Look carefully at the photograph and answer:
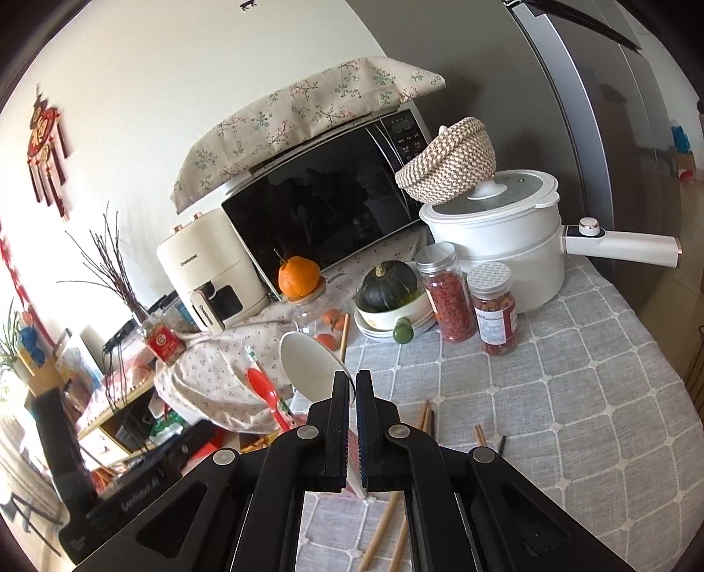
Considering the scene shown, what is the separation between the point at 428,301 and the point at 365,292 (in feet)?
0.37

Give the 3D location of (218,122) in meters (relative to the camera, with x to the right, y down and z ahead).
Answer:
(-0.425, -0.583, 0.619)

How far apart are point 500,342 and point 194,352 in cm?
70.3

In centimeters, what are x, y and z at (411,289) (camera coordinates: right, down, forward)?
(9.6, -3.4, 44.5)

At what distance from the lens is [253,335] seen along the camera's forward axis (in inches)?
23.96

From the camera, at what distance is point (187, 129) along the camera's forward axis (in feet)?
1.98

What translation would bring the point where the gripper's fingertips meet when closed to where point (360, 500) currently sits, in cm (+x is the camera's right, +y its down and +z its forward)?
(0.7, 18.6, 13.2)

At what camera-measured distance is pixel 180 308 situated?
674mm

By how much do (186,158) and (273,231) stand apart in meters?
0.24

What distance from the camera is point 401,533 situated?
0.20 metres

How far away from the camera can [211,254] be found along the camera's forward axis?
56.3 cm

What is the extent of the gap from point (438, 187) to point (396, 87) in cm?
28.0

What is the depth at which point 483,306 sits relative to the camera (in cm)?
30.6

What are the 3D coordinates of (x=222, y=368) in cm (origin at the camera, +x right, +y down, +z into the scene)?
(-33.2, 14.9, 61.8)

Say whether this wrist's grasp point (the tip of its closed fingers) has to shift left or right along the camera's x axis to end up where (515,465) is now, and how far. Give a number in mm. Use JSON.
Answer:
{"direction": "right", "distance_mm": 167}

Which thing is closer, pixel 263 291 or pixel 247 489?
pixel 247 489

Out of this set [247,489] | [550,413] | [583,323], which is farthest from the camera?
[583,323]

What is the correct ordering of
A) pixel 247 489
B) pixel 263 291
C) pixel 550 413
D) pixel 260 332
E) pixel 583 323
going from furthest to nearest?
pixel 263 291 → pixel 260 332 → pixel 583 323 → pixel 550 413 → pixel 247 489

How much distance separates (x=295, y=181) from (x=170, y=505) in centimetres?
53.6

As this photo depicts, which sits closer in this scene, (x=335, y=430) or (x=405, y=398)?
(x=335, y=430)

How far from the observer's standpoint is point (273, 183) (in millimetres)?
472

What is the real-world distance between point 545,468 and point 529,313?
0.24 meters

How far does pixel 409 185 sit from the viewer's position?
38.2 cm

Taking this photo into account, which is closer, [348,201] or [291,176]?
[291,176]

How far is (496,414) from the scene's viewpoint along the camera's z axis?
273 millimetres

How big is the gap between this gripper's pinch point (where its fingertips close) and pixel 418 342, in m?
0.33

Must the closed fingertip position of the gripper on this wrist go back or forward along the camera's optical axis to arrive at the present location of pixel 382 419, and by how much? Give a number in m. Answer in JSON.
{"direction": "back", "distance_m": 0.044}
